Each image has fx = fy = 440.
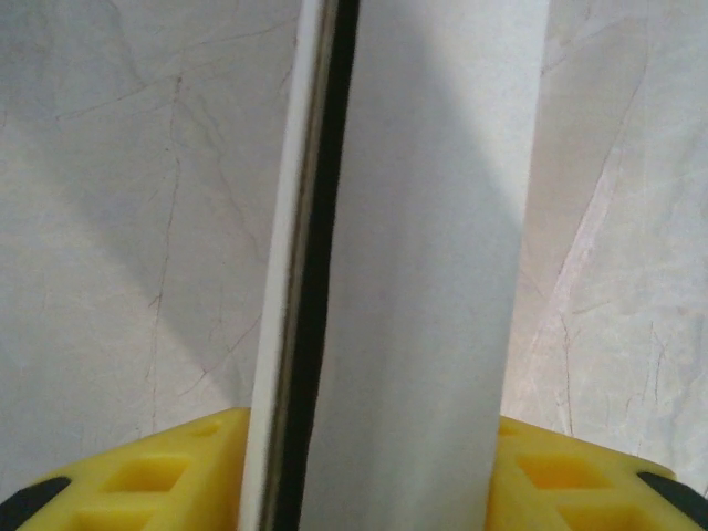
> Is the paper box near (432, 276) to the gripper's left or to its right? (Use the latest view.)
right
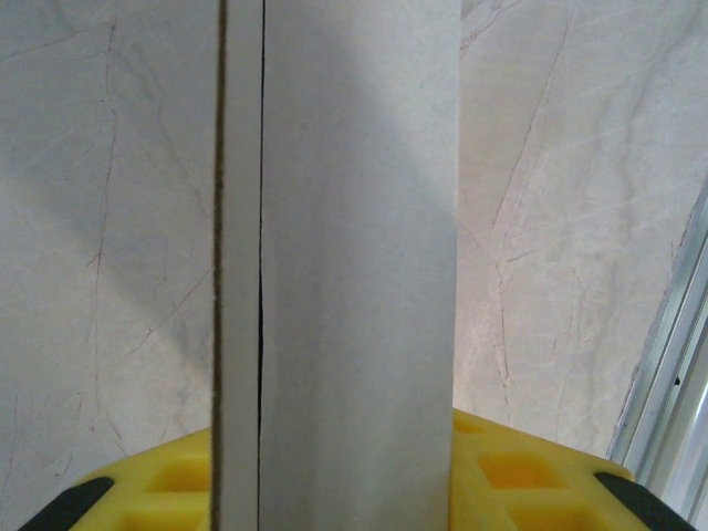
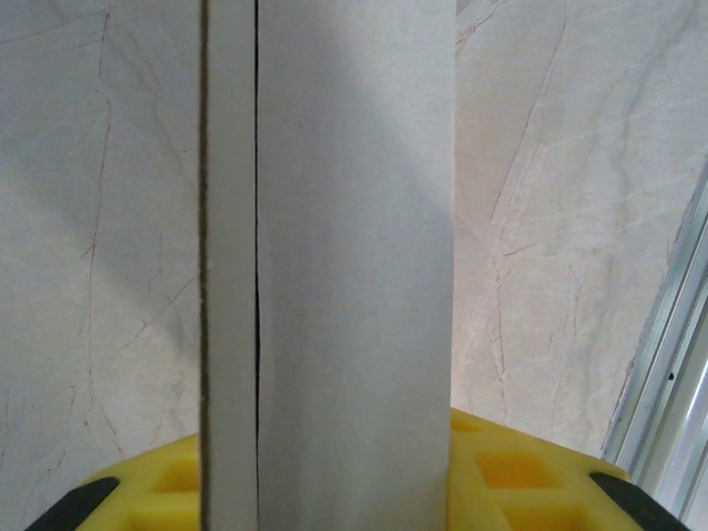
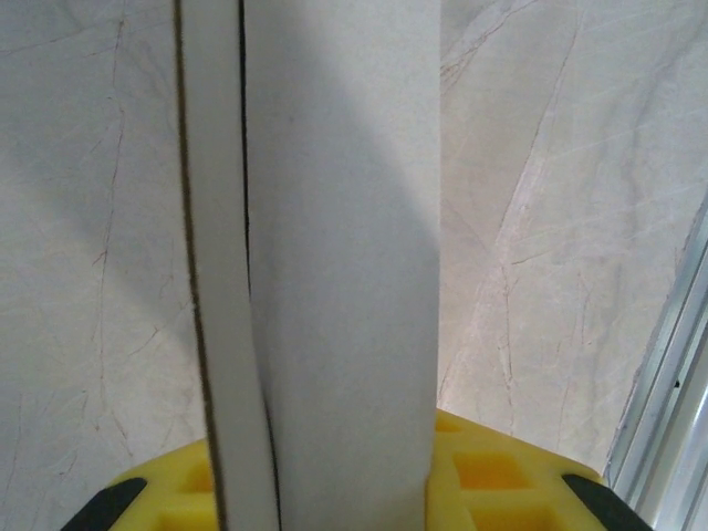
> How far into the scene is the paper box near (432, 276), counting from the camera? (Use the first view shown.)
approximately 63 millimetres
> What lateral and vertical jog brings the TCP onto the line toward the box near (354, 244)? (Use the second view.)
right by 0 millimetres, up by 46 millimetres
